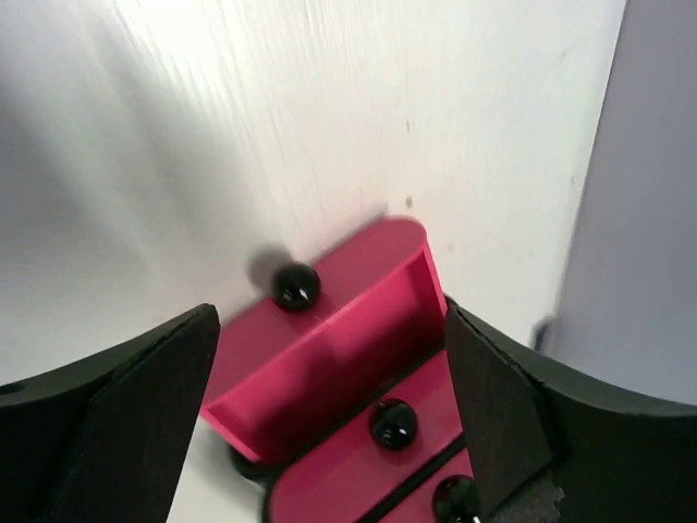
- Compared with panning left, does panning the camera right carry more or less chance of the black ball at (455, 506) blocking the middle of the view?
= more
- Which side of the black ball, left or right in the image, would need padding to protect it from a sideways knock against the round black knob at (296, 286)?
= left
- Suppose the image is rotated 180 degrees. Which of the round black knob or the black ball would end up nearer the top edge?
= the black ball
